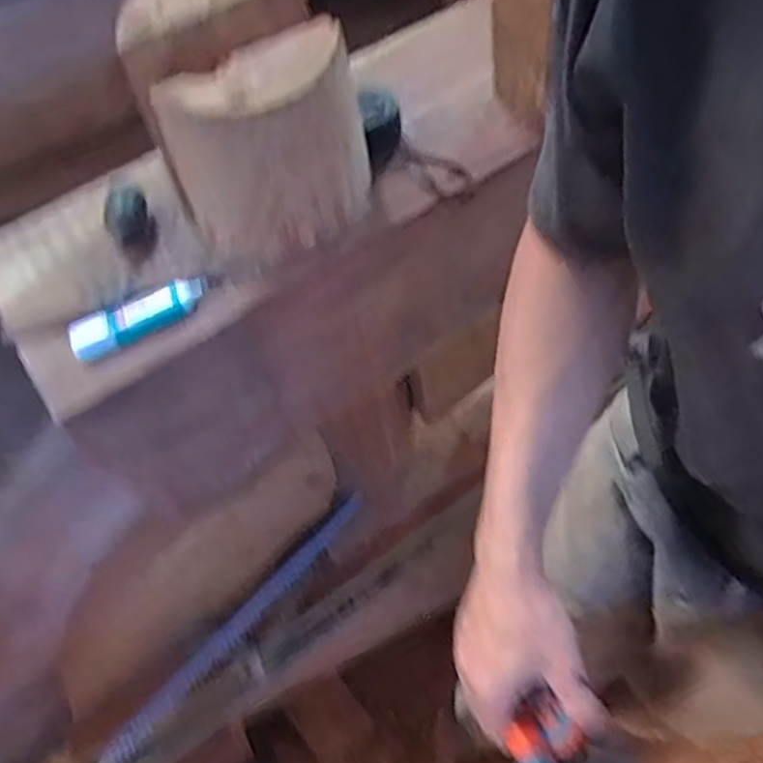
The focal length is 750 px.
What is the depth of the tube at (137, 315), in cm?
64.9
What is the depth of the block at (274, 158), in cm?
62.9
